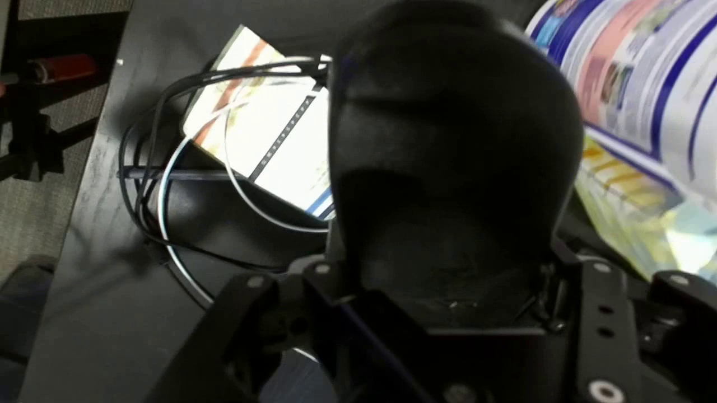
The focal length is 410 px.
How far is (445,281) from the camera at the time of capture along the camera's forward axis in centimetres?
13.8

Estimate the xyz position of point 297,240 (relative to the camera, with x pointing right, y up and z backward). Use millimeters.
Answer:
(-59, -35, -382)

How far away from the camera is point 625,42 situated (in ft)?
0.653

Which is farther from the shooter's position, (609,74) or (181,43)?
(181,43)

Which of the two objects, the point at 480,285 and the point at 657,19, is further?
the point at 657,19

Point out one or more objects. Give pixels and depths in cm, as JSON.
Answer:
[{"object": "black eyeglass case", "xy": [454, 140], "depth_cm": 11.0}]

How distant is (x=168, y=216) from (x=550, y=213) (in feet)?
1.094

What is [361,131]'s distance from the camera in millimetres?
110

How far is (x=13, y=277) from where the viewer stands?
1.144m

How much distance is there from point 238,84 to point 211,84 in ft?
0.067

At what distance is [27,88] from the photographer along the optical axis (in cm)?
35.3

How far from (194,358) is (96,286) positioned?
1.264 feet

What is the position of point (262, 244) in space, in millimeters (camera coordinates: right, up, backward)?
(-91, -39, -382)

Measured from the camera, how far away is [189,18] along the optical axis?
29.6cm

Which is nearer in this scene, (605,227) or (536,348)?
(536,348)

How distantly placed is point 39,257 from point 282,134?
4.223ft

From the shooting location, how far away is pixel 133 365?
44.4 centimetres

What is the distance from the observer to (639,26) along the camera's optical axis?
197 millimetres
